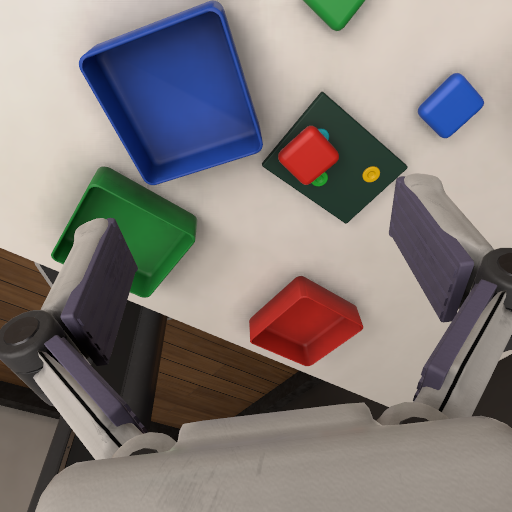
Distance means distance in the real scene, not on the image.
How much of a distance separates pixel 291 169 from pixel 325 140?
0.05 meters

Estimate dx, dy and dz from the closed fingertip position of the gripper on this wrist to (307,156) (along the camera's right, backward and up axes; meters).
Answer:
(0.054, -0.262, 0.094)

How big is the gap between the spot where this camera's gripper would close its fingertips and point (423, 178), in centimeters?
5.7

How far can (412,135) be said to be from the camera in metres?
0.42

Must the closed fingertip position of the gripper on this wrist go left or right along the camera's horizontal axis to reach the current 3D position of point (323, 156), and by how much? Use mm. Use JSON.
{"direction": "right", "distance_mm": 72}

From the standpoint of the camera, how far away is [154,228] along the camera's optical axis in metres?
0.48

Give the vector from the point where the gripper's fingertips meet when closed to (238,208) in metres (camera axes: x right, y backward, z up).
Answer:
(-0.023, -0.336, 0.048)

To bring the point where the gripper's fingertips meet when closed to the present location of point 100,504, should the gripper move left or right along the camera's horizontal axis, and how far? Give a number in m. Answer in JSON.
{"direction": "left", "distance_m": 0.022}

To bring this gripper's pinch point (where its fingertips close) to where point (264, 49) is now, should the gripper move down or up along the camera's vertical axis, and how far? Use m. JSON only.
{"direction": "up", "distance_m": 0.185}

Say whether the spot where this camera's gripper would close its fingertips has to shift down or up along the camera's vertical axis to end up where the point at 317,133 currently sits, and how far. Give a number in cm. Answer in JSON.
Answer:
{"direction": "up", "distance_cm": 11.5}

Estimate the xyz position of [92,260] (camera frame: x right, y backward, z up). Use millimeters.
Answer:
(-49, -113, -1)

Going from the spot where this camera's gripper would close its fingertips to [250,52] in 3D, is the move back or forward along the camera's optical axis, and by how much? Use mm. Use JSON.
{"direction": "forward", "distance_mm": 221}

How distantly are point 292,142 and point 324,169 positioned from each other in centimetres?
4.7

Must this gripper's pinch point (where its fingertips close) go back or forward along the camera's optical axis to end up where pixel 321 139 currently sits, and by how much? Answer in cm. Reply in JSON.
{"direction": "forward", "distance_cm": 25.3}

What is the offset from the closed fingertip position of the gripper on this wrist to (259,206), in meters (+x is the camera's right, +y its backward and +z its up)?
(0.004, -0.336, 0.051)

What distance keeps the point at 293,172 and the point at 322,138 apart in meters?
0.05

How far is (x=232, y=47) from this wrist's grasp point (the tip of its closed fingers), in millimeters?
242

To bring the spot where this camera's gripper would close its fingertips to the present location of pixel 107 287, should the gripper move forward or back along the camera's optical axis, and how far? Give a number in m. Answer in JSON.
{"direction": "back", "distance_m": 0.019}

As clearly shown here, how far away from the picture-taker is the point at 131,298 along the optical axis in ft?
1.86

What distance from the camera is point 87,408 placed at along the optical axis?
0.252 feet
